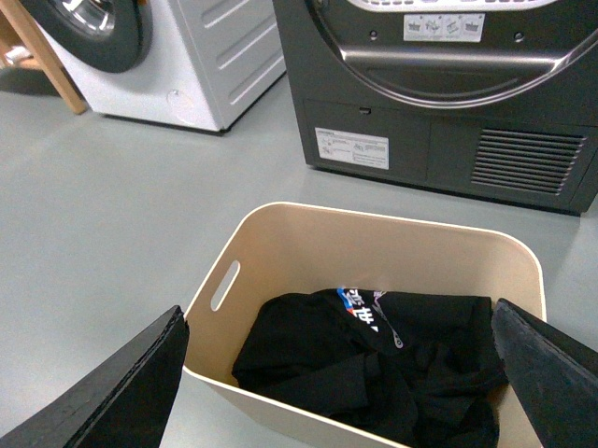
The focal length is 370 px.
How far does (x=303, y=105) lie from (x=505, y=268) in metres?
0.543

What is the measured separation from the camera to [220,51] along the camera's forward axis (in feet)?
3.540

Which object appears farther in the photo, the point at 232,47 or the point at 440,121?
the point at 232,47

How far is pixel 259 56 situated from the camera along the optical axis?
123.8 cm

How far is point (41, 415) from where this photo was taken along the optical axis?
0.204 feet

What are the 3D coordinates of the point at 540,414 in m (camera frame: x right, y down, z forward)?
(0.055, 0.043, 0.085)

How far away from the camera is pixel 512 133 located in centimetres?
65.0

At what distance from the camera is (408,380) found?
48.4cm

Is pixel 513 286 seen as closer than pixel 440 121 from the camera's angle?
Yes

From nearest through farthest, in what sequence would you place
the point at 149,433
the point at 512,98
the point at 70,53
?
the point at 149,433, the point at 512,98, the point at 70,53

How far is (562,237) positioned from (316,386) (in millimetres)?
547

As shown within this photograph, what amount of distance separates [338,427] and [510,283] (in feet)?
0.904

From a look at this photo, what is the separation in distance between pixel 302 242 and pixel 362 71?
0.366 meters

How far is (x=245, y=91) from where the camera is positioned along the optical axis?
1.225 m

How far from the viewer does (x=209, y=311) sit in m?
0.466

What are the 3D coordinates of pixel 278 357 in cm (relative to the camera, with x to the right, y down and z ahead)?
(-2.9, 18.2, 52.5)

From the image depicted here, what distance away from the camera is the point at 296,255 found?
0.577m

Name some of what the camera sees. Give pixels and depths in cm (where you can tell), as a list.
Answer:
- dryer (439, 104): 67.0 cm
- floor (113, 234)
